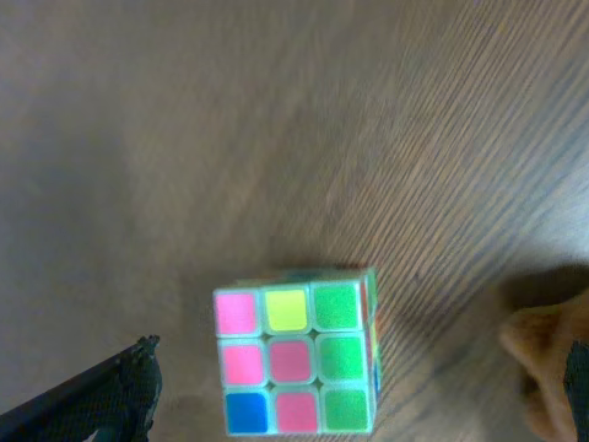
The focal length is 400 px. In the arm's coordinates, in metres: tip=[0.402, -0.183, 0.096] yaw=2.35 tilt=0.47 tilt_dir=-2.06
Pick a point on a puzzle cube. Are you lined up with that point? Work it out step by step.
Puzzle cube: pixel (295, 324)
Spot straight below the gripper: (375, 313)
Error right in the picture ≈ -0.028 m
Error up in the picture ≈ -0.003 m
Picture right, in the arm's axes = (cos(yaw), sin(yaw)) = (cos(2.35), sin(2.35)) = (-0.703, 0.711)
Picture up, in the arm's axes = (-sin(yaw), cos(yaw)) = (-0.711, -0.703)
Move = error right × picture right + error up × picture up = -0.028 × (-0.703, 0.711) + (-0.003) × (-0.711, -0.703) = (0.022, -0.018) m
New position = tip + move = (0.402, -0.183) + (0.022, -0.018) = (0.424, -0.201) m
Distance to move = √(0.022² + (-0.018)²) = 0.028 m
Lined up (within 0.02 m)? 0.028 ≥ 0.02, so no
